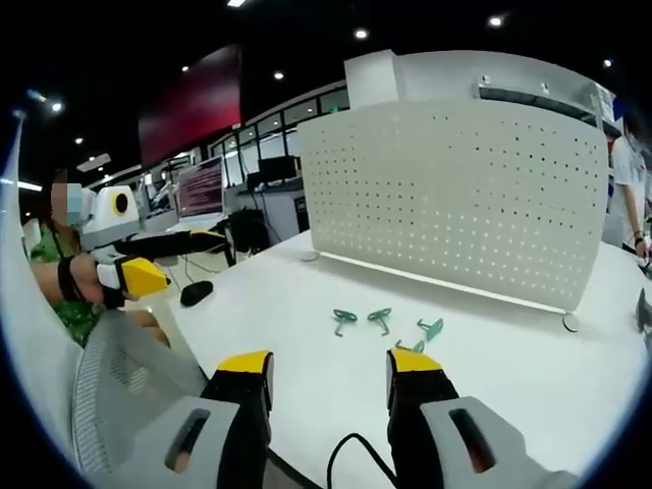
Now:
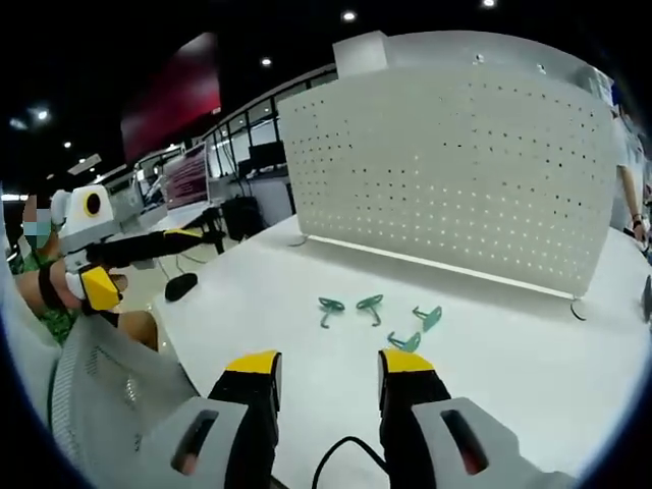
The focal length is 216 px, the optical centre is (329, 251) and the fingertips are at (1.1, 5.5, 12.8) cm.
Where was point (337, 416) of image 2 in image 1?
[349, 417]
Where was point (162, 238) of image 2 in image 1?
[188, 238]
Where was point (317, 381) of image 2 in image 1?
[330, 386]
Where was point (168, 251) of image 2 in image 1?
[195, 249]
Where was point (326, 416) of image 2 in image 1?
[338, 417]
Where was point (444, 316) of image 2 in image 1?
[446, 327]
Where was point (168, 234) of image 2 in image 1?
[195, 234]
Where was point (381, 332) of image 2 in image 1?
[389, 341]
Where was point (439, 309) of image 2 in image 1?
[441, 321]
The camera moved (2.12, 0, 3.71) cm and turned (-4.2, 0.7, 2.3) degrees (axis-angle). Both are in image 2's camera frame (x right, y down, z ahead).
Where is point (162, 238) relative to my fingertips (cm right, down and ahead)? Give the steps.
Same point in image 1: (188, 238)
Lens distortion: too large to triangulate
Depth ≈ 18.2 cm
Right of the camera ≈ -18.1 cm
Down from the camera ≈ -1.4 cm
From the fingertips = (right, down, depth) − fingertips = (-18.1, -1.4, 18.2) − (1.1, 5.5, 12.8) = (-19.2, -6.9, 5.4) cm
Between the fingers? no
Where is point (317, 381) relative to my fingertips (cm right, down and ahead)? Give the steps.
Same point in image 1: (330, 386)
Lens distortion: too large to triangulate
Depth ≈ 22.2 cm
Right of the camera ≈ -1.4 cm
Down from the camera ≈ 15.4 cm
From the fingertips = (right, down, depth) − fingertips = (-1.4, 15.4, 22.2) − (1.1, 5.5, 12.8) = (-2.5, 9.9, 9.4) cm
Between the fingers? no
